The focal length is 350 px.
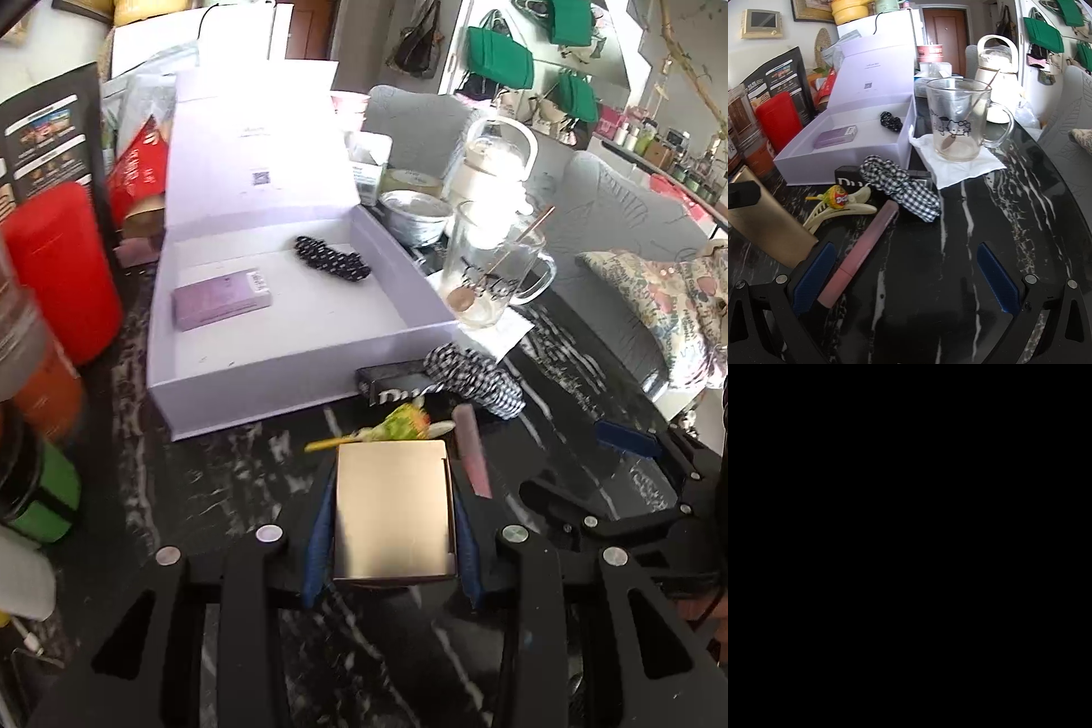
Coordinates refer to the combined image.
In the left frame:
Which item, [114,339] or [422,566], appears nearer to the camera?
[422,566]

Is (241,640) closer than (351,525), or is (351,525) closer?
(241,640)

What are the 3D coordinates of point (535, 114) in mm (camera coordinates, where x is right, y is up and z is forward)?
(1137, 1743, 1684)

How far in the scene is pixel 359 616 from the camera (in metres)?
0.16

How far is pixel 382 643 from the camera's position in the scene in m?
0.15

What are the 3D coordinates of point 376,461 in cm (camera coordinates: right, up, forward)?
(0.4, -3.0, 10.5)

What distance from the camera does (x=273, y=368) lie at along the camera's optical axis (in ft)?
0.68

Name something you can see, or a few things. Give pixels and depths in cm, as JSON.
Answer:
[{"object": "gold box", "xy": [396, 515], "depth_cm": 9.2}, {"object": "dotted black scrunchie", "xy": [335, 264], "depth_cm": 34.1}, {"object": "open lavender box", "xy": [300, 387], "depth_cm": 23.2}, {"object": "small purple carton", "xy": [222, 297], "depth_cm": 29.3}, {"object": "black marble table", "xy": [222, 482], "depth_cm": 20.3}]

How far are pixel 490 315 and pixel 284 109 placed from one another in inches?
15.01

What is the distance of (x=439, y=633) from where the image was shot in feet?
0.50

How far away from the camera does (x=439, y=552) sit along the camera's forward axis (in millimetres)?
86

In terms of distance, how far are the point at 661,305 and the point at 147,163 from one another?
705 mm

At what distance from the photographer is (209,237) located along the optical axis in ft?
1.09

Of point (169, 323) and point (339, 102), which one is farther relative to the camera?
point (339, 102)

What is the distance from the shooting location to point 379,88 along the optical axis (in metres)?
0.72

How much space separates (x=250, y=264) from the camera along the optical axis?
35.6 centimetres

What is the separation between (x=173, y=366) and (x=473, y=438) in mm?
239

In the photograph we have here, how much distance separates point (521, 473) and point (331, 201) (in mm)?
338
